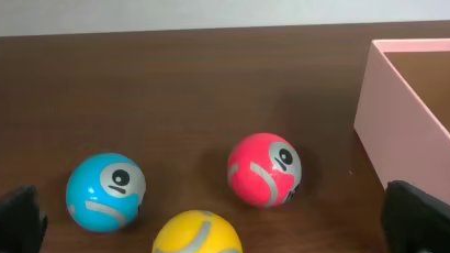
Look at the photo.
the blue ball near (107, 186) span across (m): 0.055
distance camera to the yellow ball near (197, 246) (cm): 20.8
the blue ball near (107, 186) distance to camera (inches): 9.9
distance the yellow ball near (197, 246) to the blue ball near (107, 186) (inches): 3.2
